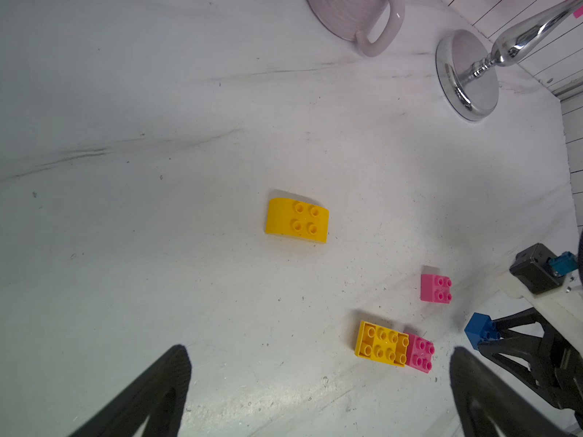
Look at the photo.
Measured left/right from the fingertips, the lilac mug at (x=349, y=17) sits 3 centimetres right.
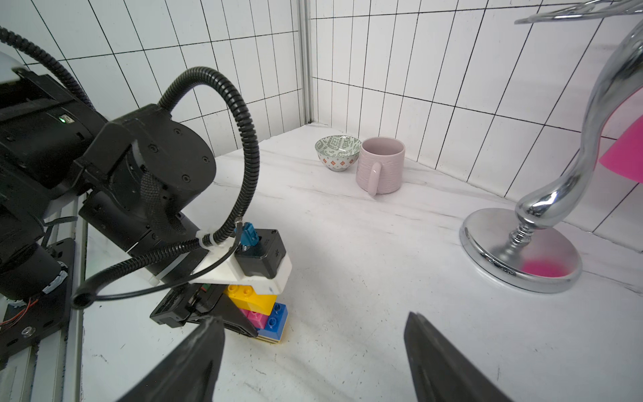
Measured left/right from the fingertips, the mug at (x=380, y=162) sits 13 centimetres right.
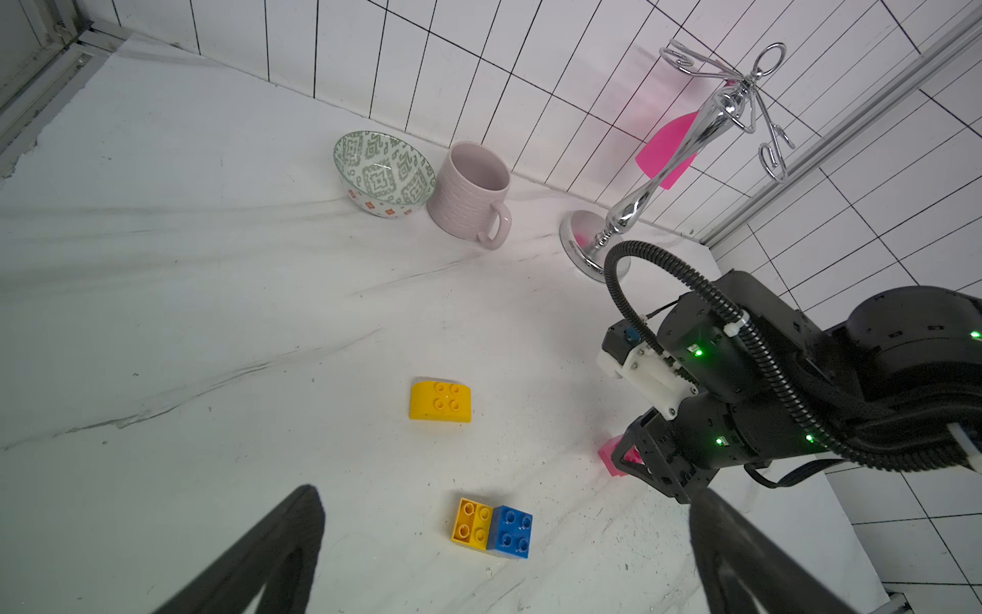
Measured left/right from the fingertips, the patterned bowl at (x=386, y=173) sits 16 centimetres left.
